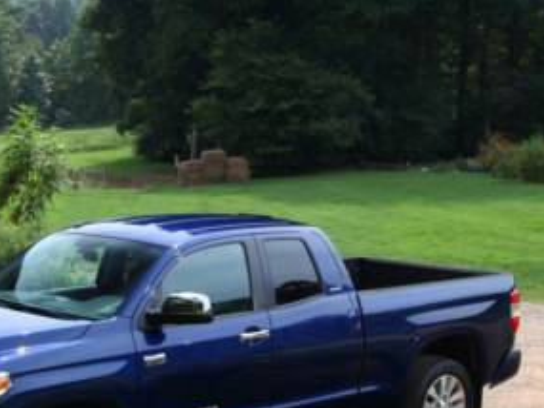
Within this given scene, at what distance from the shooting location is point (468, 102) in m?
50.3

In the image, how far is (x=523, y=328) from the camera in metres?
15.2

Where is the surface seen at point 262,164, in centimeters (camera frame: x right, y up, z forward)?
(-38, 147, 4200)

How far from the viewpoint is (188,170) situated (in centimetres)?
3909

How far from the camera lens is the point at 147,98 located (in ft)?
163

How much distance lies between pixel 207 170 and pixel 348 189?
7062 millimetres

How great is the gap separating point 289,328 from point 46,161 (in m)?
10.0

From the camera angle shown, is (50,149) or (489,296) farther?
(50,149)

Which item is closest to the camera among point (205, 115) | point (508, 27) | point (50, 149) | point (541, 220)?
point (50, 149)

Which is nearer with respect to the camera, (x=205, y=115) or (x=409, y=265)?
(x=409, y=265)

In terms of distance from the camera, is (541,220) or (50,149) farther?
(541,220)

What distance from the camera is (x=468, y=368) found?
377 inches

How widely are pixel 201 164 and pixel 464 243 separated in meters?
18.1

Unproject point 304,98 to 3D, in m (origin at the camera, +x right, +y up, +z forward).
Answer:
(1.17, 3.90, 41.51)

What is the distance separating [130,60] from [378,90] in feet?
40.3

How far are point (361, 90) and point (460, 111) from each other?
29.5 ft

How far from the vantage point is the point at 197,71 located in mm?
48345

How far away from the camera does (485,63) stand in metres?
52.9

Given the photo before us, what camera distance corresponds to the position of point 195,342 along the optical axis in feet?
24.0

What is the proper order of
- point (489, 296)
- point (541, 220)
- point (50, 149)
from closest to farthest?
point (489, 296)
point (50, 149)
point (541, 220)

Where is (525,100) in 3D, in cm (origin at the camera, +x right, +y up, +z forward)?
(1077, 443, 4917)

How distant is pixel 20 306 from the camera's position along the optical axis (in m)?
7.35

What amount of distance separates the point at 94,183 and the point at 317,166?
8.51 m
